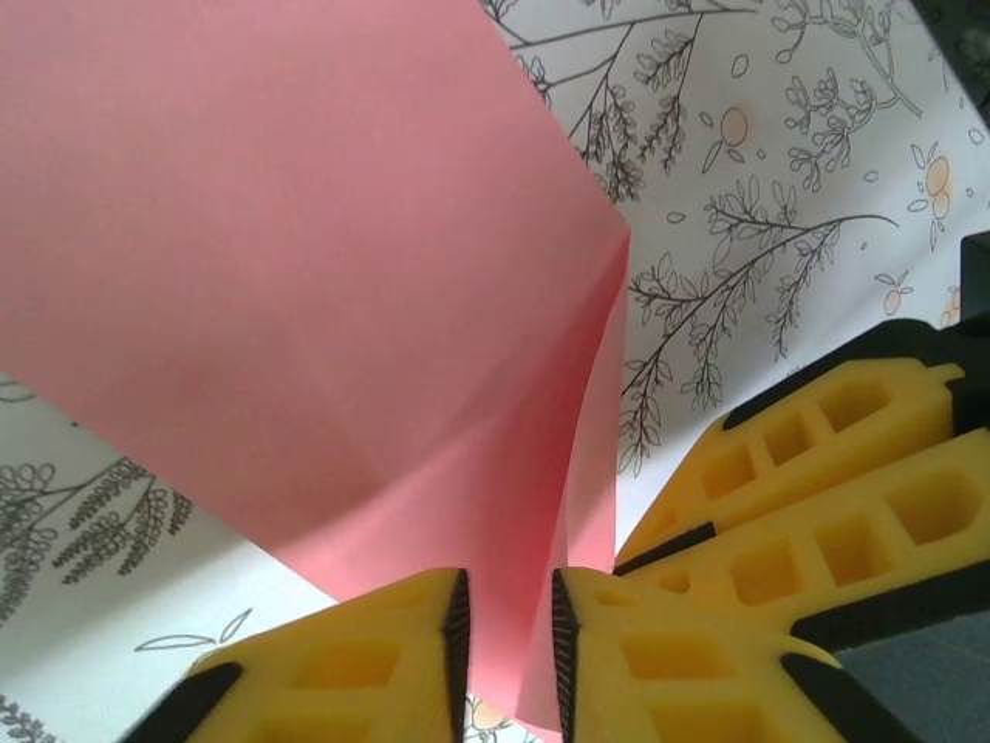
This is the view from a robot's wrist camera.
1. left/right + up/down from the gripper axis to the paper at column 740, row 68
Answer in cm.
Right 5.5 centimetres, then up 7.5 centimetres
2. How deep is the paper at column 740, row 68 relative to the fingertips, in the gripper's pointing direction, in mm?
91 millimetres
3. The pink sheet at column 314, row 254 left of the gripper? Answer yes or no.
Yes
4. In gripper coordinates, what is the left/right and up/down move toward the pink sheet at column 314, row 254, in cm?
Left 3.4 centimetres, then up 4.5 centimetres
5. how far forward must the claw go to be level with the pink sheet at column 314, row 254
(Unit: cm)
3.2 centimetres
